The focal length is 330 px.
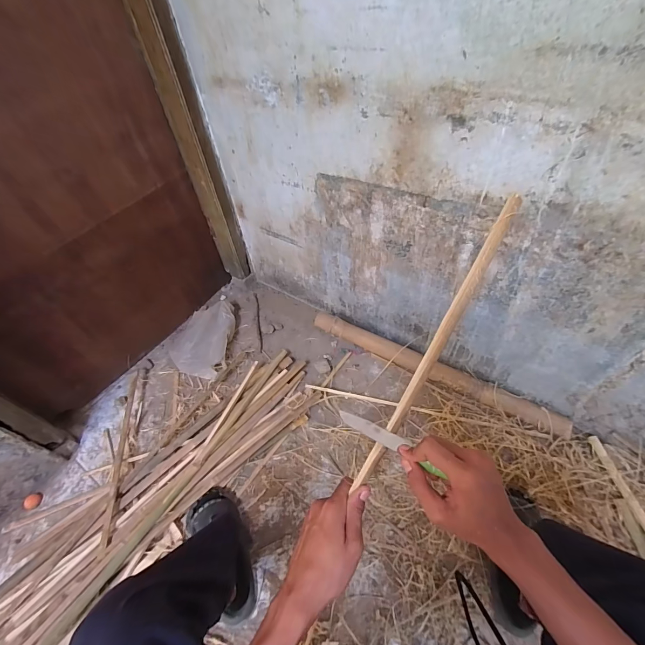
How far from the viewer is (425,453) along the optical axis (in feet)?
1.171

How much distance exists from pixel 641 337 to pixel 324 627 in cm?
95.1

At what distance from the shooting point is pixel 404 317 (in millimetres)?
1121

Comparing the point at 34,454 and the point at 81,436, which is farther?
the point at 81,436

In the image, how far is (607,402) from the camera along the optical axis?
2.877ft

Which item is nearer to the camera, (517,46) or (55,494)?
(517,46)

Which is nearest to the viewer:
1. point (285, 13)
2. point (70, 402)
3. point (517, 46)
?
point (517, 46)

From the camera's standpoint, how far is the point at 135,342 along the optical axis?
4.079 feet

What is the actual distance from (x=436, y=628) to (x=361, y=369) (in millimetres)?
693

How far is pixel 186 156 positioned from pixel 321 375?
865mm

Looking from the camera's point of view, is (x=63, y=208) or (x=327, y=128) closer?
(x=327, y=128)

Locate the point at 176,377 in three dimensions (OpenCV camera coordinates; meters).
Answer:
(-0.535, 0.203, 1.225)

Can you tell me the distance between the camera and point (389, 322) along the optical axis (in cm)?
118.3

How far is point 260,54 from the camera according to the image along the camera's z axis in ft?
2.590

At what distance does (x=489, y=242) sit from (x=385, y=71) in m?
0.469

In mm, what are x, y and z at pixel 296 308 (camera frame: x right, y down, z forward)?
(-109, -59, 1425)

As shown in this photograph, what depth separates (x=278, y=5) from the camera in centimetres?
69.5

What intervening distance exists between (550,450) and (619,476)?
15.1cm

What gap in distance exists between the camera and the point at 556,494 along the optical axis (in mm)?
871

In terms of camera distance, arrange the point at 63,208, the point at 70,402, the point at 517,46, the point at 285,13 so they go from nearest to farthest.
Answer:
the point at 517,46 < the point at 285,13 < the point at 63,208 < the point at 70,402

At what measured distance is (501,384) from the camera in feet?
3.446

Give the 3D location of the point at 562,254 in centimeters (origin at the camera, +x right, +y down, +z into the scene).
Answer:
(49.8, -14.0, 69.2)

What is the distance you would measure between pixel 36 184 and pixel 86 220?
5.50 inches
